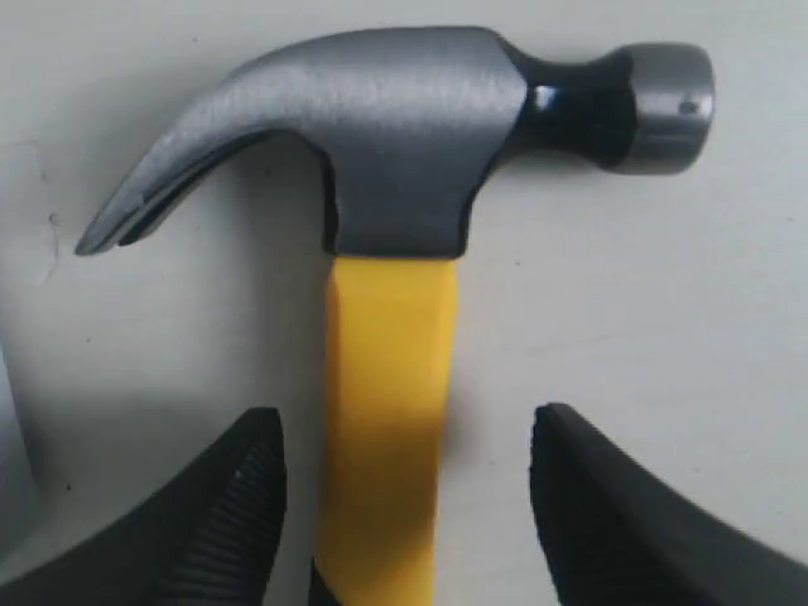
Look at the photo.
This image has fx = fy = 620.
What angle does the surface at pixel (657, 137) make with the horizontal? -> Around 28°.
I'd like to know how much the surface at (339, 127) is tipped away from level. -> Around 7°.
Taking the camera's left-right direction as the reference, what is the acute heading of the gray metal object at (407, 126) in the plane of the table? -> Around 1°.
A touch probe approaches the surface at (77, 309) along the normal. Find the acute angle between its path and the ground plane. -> Around 90°.
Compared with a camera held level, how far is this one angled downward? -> Around 77°.
